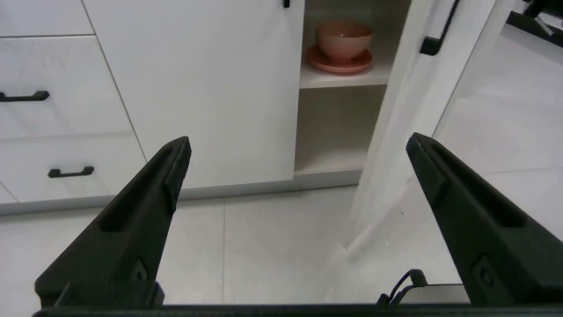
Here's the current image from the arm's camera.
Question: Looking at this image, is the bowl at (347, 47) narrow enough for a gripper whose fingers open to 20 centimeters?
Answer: yes

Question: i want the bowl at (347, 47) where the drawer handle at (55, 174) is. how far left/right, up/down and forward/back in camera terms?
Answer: 72.2 centimeters left, 30.5 centimeters down, 2.8 centimeters forward

